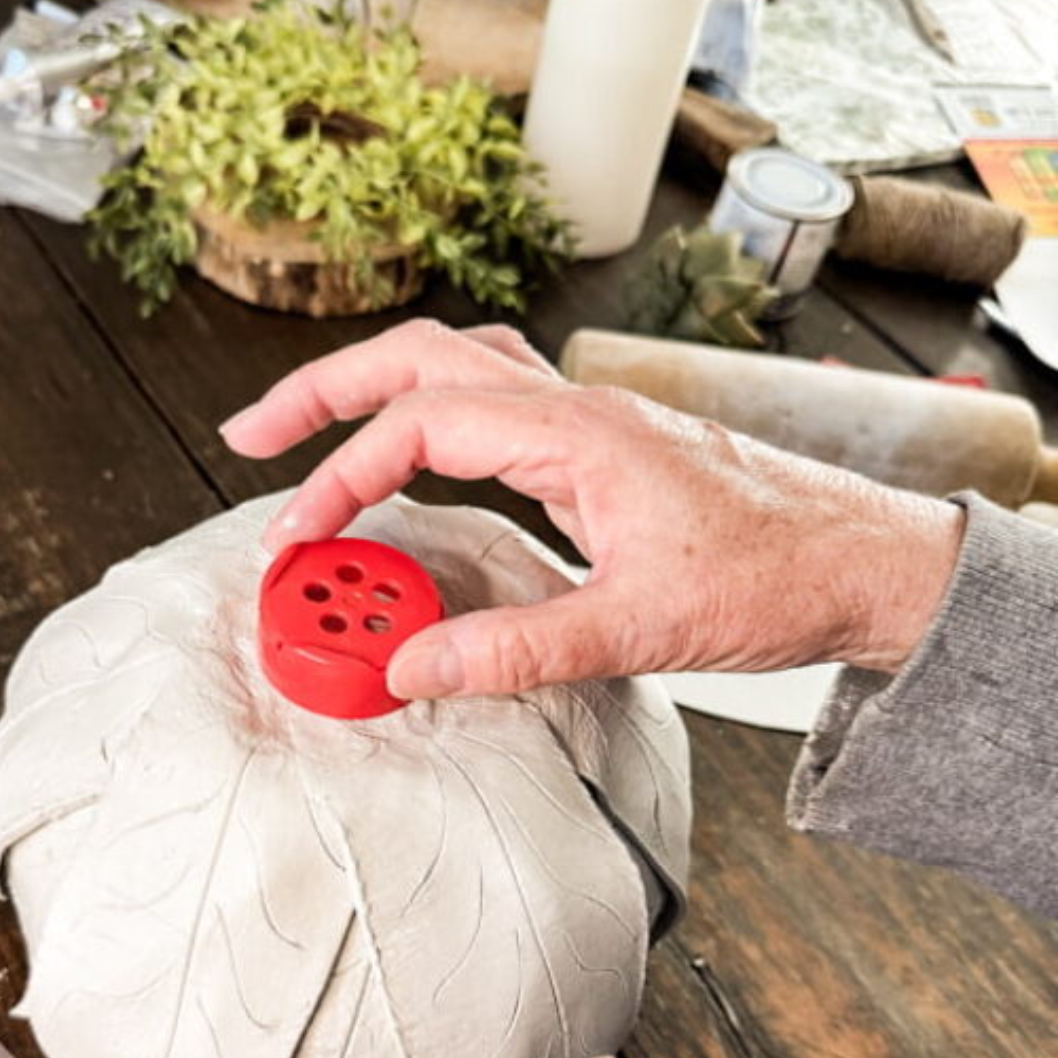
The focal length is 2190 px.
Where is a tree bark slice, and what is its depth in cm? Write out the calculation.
Location: (297, 269)
Edges: (197, 248), (417, 293)
Apparent span = √((417 - 197)² + (293 - 248)²) = 225 px
Physical span ≈ 9.0 cm
Distance = focal length · physical span / apparent span = 2190 · 9.0 / 225 = 87.6 cm
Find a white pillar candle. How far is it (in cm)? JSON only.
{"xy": [616, 58], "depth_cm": 88.5}
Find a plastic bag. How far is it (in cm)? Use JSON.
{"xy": [3, 138], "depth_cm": 93.1}
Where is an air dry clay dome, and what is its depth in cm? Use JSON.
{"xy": [320, 868], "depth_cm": 60.9}
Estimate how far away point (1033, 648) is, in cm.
65.2
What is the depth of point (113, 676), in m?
0.640
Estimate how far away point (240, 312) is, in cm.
89.4
